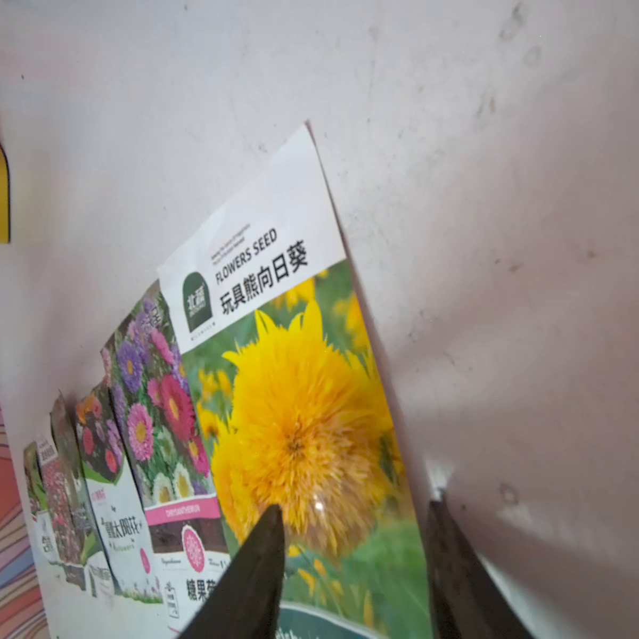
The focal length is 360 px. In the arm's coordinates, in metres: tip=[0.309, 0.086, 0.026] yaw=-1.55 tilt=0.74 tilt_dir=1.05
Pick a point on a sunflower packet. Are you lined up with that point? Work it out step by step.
Sunflower packet: at (306, 422)
Going straight down, the gripper lands at: (391, 496)
Offset right in the image ~ -0.035 m
Offset up in the image ~ 0.014 m
Image right, in the arm's axes = (cos(yaw), sin(yaw)) = (cos(-1.55), sin(-1.55)) = (0.021, -1.000)
Image up, in the arm's axes = (-sin(yaw), cos(yaw)) = (1.000, 0.021)
Move = offset right * image right + offset up * image up = -0.035 * (0.021, -1.000) + 0.014 * (1.000, 0.021) = (0.013, 0.035) m
Goal = tip + move = (0.309, 0.086) + (0.013, 0.035) = (0.322, 0.121) m
Length of the move = sqrt(0.013**2 + 0.035**2) = 0.037 m
Lined up (within 0.02 m)? 0.037 >= 0.02, so no
